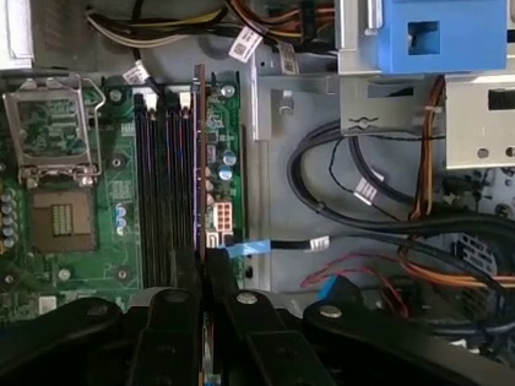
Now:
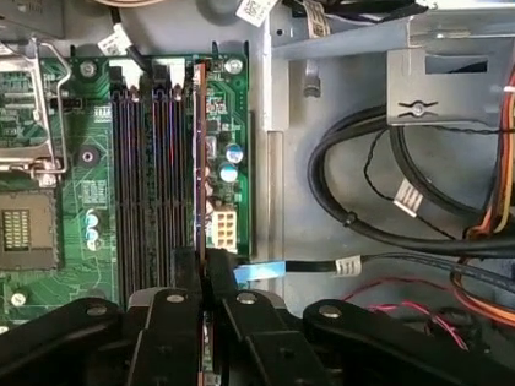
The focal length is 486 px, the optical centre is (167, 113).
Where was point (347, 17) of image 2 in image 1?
[313, 52]
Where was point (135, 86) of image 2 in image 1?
[153, 108]
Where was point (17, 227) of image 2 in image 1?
[63, 218]
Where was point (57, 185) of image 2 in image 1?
[93, 185]
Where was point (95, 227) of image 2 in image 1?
[123, 216]
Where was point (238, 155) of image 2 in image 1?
[232, 159]
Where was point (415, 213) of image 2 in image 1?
[370, 202]
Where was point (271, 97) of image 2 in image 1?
[257, 114]
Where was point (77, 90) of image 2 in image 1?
[107, 111]
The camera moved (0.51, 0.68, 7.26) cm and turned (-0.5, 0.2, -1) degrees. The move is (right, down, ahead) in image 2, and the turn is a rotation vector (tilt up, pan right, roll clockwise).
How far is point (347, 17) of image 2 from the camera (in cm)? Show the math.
Same point in image 1: (313, 52)
Lens distortion: small
With the camera's turn undone = (313, 52) rotated by (0.5, -0.2, 1) degrees = (312, 50)
Disparity in x = 312 - 347 = -35 px
Pixels from centre = 312 - 167 = 145 px
Depth = (focal length × move right - pixels from centre × move ahead) / disparity = (486 × 0.51 - 145 × 7.26) / (-35) = (247.86 - 1052.7) / (-35) = -804.84 / (-35) = 23.0 cm
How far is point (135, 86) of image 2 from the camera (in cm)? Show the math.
Same point in image 1: (153, 108)
Lens distortion: small
With the camera's turn undone = (153, 108) rotated by (0.5, -0.2, 1) degrees = (151, 103)
Disparity in y = 103 - 86 = 17 px
Pixels from centre = 103 - 113 = -10 px
Depth = (focal length × move down - pixels from centre × move ahead) / disparity = (486 × 0.68 - (-10) × 7.26) / 17 = (330.48 - (-72.6)) / 17 = 403.08 / 17 = 23.7 cm
